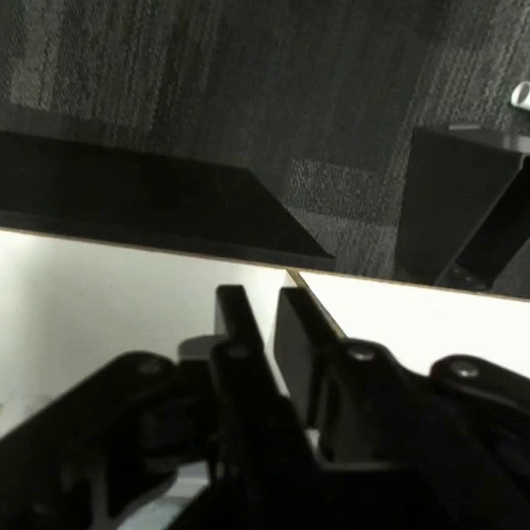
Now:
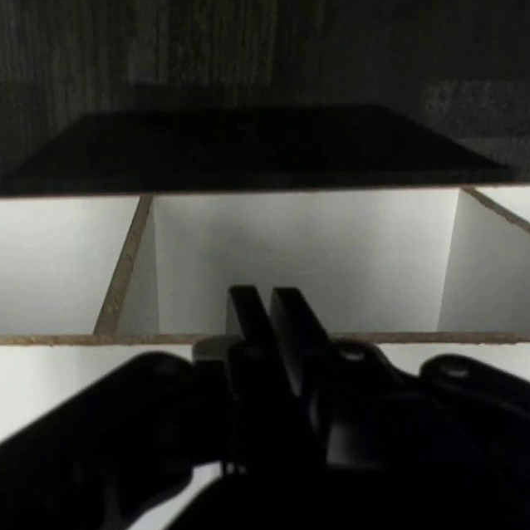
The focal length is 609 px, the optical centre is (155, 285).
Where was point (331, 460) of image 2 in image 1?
on the gripper
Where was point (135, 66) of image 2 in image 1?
[19, 86]
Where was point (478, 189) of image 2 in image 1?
[301, 274]
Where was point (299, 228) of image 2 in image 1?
[132, 285]
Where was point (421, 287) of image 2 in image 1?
hidden
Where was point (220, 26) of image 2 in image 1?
[109, 65]
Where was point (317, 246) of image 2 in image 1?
[147, 305]
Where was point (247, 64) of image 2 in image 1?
[130, 107]
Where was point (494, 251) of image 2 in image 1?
hidden
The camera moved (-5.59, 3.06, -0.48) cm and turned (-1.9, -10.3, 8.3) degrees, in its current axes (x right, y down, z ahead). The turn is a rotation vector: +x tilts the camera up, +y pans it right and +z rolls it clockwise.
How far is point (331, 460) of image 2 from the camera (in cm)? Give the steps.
Match in image 1: it moves with the camera, so can't triangulate
Estimated depth: about 12.7 cm
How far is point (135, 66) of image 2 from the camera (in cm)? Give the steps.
Match in image 1: (19, 86)
Lens distortion: small
Corrected for the turn = (19, 86) rotated by (1.9, 10.3, -8.3) degrees = (101, 83)
Shift in x = 101 - 135 = -34 px
Pixels from centre = 101 - 155 = -54 px
Depth = (focal length * move right - pixels from centre * move ahead) / shift = (609 * (-5.59) - (-54) * (-0.48)) / (-34) = (-3404.31 - 25.92) / (-34) = -3430.23 / (-34) = 100.9 cm
